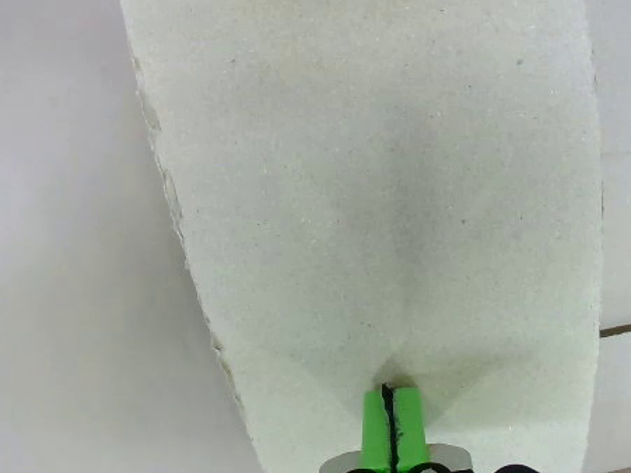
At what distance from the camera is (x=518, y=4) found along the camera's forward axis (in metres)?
0.105

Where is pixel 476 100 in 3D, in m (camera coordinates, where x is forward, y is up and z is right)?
(0.115, 0.033, 0.038)

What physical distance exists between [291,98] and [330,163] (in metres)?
0.019

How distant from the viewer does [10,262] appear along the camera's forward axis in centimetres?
28.5

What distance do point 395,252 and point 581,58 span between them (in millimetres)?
70

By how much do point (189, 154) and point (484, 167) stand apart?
0.076m

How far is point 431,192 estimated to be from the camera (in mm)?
125

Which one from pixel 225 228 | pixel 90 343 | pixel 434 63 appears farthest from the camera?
pixel 90 343

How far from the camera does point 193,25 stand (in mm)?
118

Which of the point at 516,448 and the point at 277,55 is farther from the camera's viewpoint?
the point at 516,448

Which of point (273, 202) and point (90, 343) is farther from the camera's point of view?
point (90, 343)

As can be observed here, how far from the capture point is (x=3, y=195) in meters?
0.268

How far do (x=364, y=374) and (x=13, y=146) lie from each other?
23.8 centimetres

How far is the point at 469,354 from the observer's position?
139 mm

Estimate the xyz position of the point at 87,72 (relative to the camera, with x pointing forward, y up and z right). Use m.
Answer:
(0.233, 0.085, -0.117)

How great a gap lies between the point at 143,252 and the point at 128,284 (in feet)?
0.081

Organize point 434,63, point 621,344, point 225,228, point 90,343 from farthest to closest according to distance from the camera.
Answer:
point 90,343 → point 621,344 → point 225,228 → point 434,63

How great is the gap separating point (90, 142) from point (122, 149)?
0.067ft

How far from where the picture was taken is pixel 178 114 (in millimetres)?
127

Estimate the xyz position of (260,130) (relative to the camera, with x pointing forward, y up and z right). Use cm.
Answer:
(12.6, 2.7, -1.4)

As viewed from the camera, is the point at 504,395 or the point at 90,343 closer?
the point at 504,395

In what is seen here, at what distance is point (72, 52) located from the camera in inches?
9.06

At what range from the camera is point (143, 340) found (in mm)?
288
